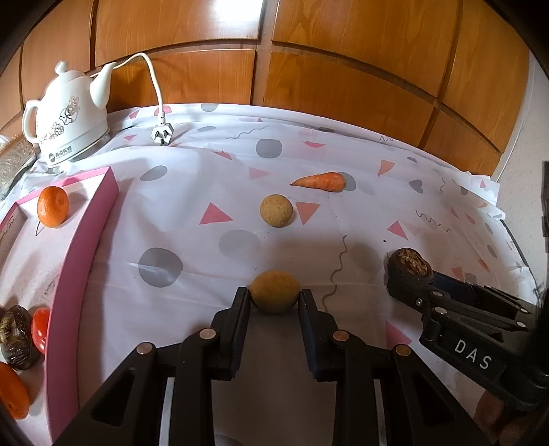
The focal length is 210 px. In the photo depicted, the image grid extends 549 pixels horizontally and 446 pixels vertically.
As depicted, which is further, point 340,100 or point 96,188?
point 340,100

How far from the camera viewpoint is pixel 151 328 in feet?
0.31

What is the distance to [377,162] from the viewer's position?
246 mm

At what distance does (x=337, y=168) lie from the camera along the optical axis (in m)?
0.25

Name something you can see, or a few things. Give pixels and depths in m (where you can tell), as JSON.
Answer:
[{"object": "mandarin", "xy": [52, 207]}, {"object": "tan round fruit", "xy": [275, 296], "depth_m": 0.110}, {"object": "white ceramic electric kettle", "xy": [67, 115]}]

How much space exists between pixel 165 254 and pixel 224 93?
335 mm

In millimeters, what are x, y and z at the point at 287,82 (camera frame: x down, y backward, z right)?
(-281, -301, 27)

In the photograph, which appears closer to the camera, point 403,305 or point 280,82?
point 403,305

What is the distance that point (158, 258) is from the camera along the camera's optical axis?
0.414ft

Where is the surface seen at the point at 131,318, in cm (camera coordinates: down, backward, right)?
(4.6, -9.6, -8.1)

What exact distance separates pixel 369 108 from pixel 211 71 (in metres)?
0.31

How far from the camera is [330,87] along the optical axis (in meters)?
0.30

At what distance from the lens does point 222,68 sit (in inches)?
10.84

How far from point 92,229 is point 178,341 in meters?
0.11

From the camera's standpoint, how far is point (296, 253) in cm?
15.4

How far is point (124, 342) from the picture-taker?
8.5 centimetres

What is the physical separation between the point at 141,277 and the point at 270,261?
0.09 metres
